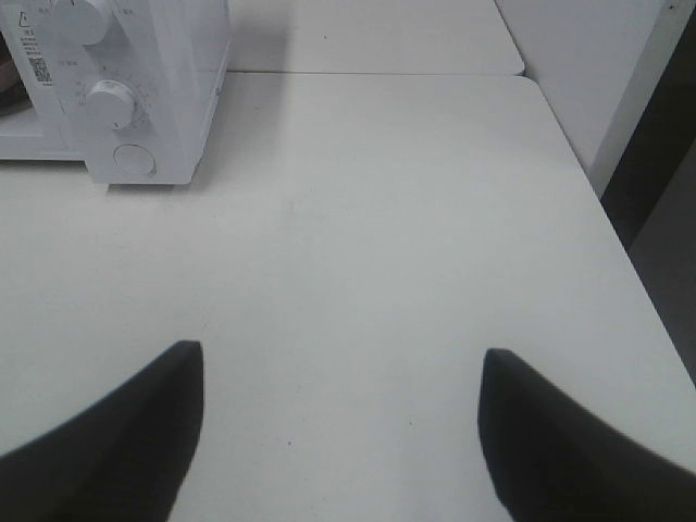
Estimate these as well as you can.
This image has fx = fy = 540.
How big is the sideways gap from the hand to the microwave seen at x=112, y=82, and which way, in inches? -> 7 inches left
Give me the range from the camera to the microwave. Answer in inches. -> 17 inches
